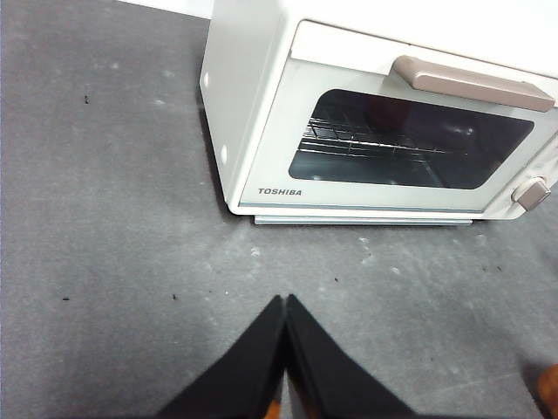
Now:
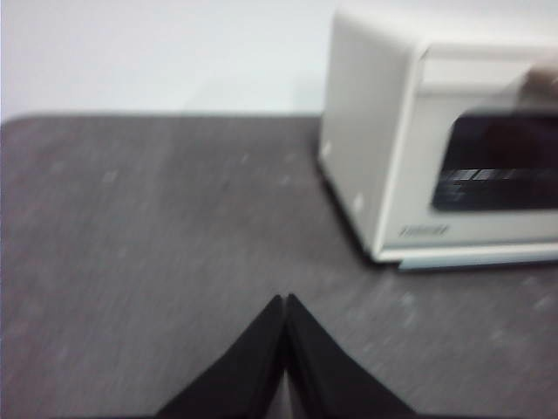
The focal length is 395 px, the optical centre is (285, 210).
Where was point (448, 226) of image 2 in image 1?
[302, 190]
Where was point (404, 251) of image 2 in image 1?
[260, 208]
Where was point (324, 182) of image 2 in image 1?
[201, 112]
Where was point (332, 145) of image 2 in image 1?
[210, 78]
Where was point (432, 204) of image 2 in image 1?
[288, 172]
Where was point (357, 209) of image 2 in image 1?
[223, 160]
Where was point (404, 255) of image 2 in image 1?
[260, 211]
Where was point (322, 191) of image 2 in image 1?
[197, 123]
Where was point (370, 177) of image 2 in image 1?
[235, 135]
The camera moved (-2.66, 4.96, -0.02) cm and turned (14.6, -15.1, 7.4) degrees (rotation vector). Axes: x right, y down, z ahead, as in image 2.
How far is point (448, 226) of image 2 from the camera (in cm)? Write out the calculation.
Same point in image 1: (302, 190)
Lens distortion: small
With the camera's turn undone = (302, 190) rotated by (-14.6, 15.1, -7.4) degrees = (416, 284)
Shift in y = 284 - 226 = 58 px
Pixels from centre = 284 - 210 = 74 px
Depth = (focal length * move down - pixels from centre * move ahead) / shift = (395 * 4.96 - 74 * (-0.02)) / 58 = (1959.2 - (-1.48)) / 58 = 1960.68 / 58 = 33.8 cm
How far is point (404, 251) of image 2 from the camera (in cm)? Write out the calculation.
Same point in image 1: (260, 208)
Lens distortion: small
With the camera's turn undone = (260, 208) rotated by (-14.6, 15.1, -7.4) degrees = (373, 308)
Shift in y = 308 - 251 = 57 px
Pixels from centre = 308 - 210 = 98 px
Depth = (focal length * move down - pixels from centre * move ahead) / shift = (395 * 4.96 - 98 * (-0.02)) / 57 = (1959.2 - (-1.96)) / 57 = 1961.16 / 57 = 34.4 cm
